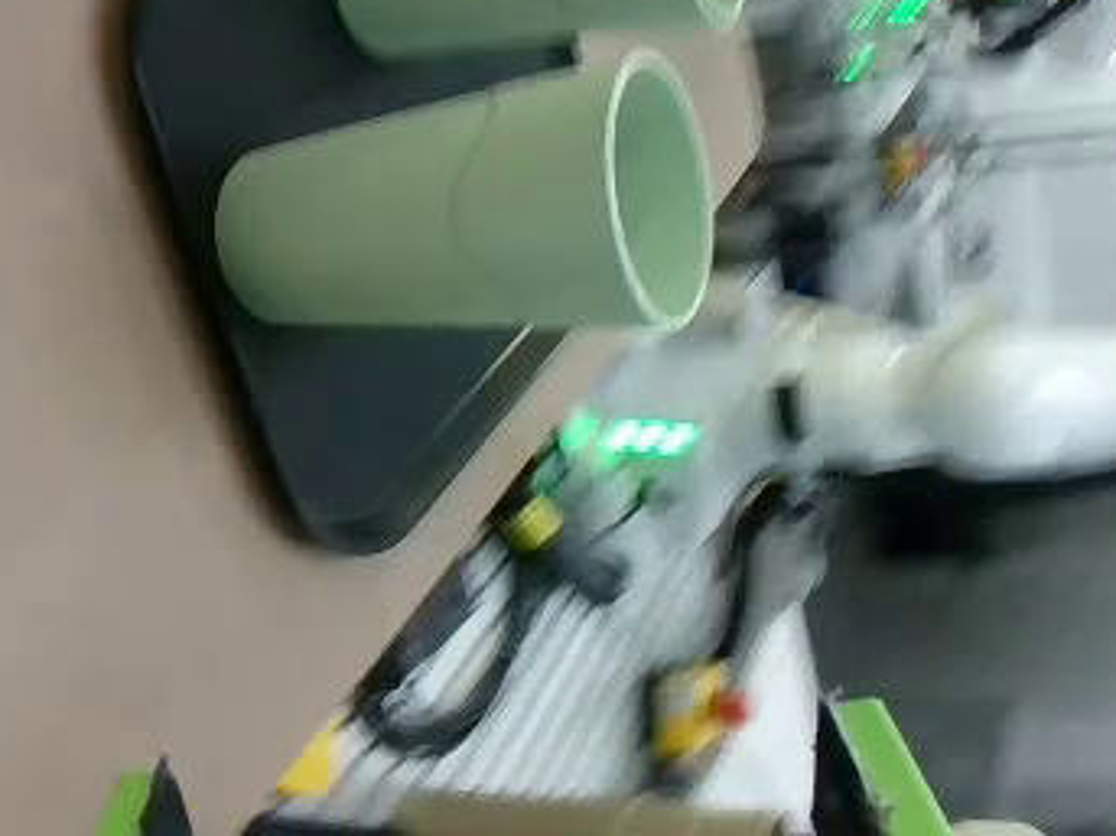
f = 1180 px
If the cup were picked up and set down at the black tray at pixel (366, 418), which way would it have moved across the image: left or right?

left

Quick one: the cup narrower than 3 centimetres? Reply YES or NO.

NO

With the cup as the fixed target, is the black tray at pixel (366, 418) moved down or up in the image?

up

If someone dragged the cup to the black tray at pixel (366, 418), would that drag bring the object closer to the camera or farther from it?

farther

